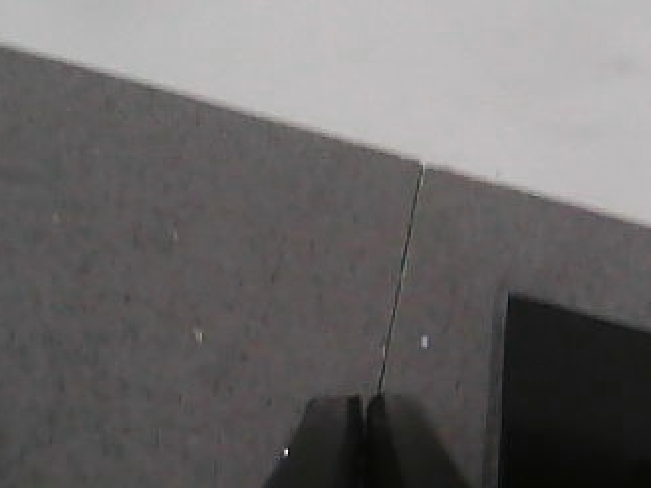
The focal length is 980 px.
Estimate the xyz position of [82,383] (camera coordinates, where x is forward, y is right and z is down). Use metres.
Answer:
(0.437, -0.105, 0.061)

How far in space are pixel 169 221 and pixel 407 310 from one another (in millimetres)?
134

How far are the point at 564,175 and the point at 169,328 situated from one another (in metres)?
0.26

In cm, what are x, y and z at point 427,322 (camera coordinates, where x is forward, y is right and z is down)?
(50.6, 5.3, 4.0)

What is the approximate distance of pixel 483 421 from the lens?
1.520ft

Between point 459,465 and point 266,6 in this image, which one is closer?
point 459,465

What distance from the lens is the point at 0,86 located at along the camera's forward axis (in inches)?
23.13

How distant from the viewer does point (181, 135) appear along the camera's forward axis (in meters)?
0.58

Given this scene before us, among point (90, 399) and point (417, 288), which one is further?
point (417, 288)

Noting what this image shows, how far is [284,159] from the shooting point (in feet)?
1.93

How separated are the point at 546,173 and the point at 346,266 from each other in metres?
0.15

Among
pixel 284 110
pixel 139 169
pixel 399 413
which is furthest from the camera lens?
pixel 284 110

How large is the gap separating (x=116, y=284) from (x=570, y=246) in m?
0.26

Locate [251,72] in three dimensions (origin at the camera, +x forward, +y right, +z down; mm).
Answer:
(589, -44, -102)

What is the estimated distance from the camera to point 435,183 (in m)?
0.60

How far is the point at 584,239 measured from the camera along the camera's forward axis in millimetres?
583

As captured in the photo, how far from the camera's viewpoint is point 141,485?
404 millimetres

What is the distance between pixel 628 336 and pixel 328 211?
0.18 metres

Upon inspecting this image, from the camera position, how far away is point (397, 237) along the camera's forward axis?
1.812 ft

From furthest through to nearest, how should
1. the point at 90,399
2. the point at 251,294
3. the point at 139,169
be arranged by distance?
the point at 139,169
the point at 251,294
the point at 90,399

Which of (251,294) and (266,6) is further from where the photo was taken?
(266,6)

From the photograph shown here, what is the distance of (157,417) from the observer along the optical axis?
431mm

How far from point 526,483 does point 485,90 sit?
23.5cm
